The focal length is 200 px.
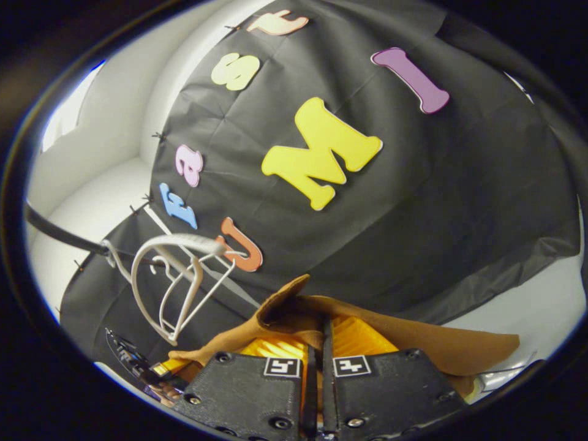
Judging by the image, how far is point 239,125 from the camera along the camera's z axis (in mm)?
675

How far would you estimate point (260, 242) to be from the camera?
0.864 metres

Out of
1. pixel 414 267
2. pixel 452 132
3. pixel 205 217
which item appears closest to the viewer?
pixel 452 132

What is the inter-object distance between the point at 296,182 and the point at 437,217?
0.497 m

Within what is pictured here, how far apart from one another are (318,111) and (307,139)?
0.113 metres

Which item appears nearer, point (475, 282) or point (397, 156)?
point (397, 156)

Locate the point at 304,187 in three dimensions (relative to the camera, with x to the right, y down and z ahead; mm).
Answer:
(35, -129, 663)

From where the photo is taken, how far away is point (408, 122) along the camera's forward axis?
0.431 metres

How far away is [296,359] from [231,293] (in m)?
1.139

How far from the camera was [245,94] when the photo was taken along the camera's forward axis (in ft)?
1.982

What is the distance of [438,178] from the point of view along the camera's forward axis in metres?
0.472

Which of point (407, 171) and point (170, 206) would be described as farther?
point (170, 206)

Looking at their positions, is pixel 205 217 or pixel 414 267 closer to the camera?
pixel 414 267

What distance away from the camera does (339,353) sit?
7.2cm

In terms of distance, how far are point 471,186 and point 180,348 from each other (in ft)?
5.868

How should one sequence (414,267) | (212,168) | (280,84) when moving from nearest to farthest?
(280,84) < (414,267) < (212,168)

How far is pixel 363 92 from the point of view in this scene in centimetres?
44.3

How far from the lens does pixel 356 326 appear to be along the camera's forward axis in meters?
0.096

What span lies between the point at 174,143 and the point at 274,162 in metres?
0.692

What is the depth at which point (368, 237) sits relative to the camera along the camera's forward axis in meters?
0.649

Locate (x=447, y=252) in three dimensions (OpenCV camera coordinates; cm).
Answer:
(56.3, 13.4, 56.1)

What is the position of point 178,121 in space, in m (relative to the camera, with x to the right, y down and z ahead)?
(-0.643, -0.600, 0.800)

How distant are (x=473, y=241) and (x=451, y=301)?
413 mm
